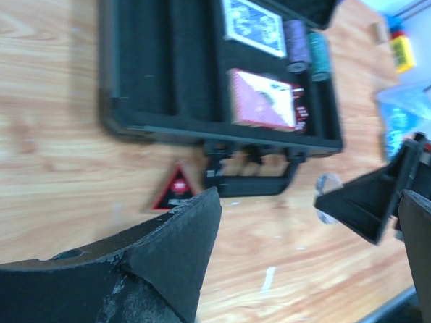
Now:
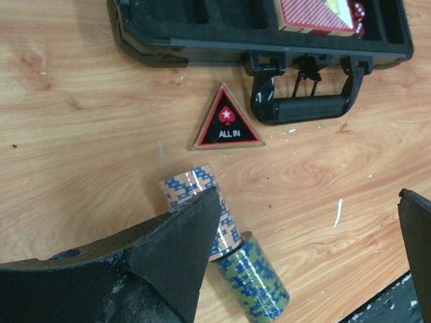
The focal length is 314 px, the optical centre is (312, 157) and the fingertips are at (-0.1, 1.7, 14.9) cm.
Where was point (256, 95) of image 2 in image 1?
[207, 171]
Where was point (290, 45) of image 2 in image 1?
[240, 136]
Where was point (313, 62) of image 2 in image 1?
[258, 150]
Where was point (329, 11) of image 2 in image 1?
[275, 112]
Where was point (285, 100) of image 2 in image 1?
[231, 177]
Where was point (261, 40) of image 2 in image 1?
[217, 130]
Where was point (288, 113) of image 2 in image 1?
[233, 188]
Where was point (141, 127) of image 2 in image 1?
[103, 190]
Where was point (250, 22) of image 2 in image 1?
[210, 116]
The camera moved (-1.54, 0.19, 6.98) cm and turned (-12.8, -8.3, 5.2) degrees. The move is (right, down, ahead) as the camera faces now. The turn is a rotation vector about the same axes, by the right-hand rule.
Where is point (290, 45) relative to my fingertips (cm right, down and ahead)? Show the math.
Same point in image 1: (240, 136)
Lens distortion: small
Corrected for the turn = (240, 136) rotated by (12.8, 8.3, -5.2) degrees = (280, 69)
Disparity in y = 69 - 45 = 24 px
Pixels from centre = 69 - 157 = -88 px
Depth = (focal length * move down - pixels from centre * move ahead) / disparity = (314 * 0.19 - (-88) * 6.98) / 24 = (59.66 - (-614.24)) / 24 = 673.9 / 24 = 28.1 cm
Right of the camera = (x - centre x) * depth / focal length = (290 - 312) * 28.1 / 314 = -2.0 cm
Down from the camera = (y - centre y) * depth / focal length = (45 - 157) * 28.1 / 314 = -10.0 cm
Offset = (right, down, depth) - fingertips = (-2.0, -10.0, 28.1) - (-0.1, 1.7, 14.9) = (-1.9, -11.7, 13.2) cm
Would closing now pinch that exact spot? no
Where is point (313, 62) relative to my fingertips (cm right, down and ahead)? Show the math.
Same point in image 1: (258, 150)
Lens distortion: small
Corrected for the turn = (258, 150) rotated by (12.8, 8.3, -5.2) degrees = (300, 82)
Disparity in y = 82 - 62 = 20 px
Pixels from centre = 82 - 157 = -75 px
Depth = (focal length * move down - pixels from centre * move ahead) / disparity = (314 * 0.19 - (-75) * 6.98) / 20 = (59.66 - (-523.5)) / 20 = 583.16 / 20 = 29.2 cm
Right of the camera = (x - centre x) * depth / focal length = (313 - 312) * 29.2 / 314 = 0.1 cm
Down from the camera = (y - centre y) * depth / focal length = (62 - 157) * 29.2 / 314 = -8.8 cm
Offset = (right, down, depth) - fingertips = (0.1, -8.8, 29.2) - (-0.1, 1.7, 14.9) = (0.2, -10.5, 14.3) cm
Would closing now pinch that exact spot? no
